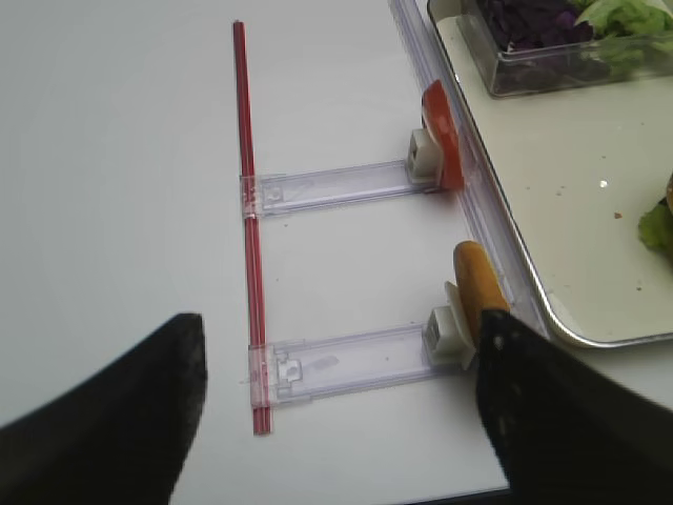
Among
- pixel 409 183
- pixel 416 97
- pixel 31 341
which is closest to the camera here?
pixel 31 341

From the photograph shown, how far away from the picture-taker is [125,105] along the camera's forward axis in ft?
1.502

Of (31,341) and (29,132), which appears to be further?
(29,132)

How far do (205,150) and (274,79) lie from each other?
10.0 centimetres

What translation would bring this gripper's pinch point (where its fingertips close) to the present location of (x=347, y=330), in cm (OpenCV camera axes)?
(0.6, 4.0, 22.0)

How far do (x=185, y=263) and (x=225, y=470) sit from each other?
0.466ft

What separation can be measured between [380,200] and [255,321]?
0.132 metres

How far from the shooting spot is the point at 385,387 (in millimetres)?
320

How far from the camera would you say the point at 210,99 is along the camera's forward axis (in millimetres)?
460

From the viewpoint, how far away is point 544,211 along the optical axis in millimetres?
380

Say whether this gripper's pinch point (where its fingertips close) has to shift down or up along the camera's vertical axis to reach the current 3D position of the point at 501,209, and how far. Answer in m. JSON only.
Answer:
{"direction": "up", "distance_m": 0.041}

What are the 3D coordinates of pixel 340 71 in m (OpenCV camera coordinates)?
(0.002, -0.147, 0.480)

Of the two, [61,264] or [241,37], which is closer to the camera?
[61,264]

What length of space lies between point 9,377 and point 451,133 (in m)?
0.326

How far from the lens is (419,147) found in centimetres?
37.1

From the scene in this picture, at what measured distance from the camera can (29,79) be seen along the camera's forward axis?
18.72 inches

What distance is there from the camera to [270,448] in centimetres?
30.3

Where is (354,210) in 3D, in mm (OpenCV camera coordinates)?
(13, -14, 393)

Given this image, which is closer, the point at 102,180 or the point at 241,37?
the point at 102,180

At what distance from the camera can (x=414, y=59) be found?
488 mm

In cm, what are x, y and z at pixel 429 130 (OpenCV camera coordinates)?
(6.4, -6.9, 36.2)

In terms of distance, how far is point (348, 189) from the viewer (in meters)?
0.403

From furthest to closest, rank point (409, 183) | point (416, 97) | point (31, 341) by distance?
point (416, 97), point (409, 183), point (31, 341)

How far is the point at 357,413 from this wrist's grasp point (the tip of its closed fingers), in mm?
209

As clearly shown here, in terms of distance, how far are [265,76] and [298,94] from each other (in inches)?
1.54

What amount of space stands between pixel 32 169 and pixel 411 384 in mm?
342

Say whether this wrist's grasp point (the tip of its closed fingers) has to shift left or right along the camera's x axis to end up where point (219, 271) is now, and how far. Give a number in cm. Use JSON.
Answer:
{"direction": "left", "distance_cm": 8.5}
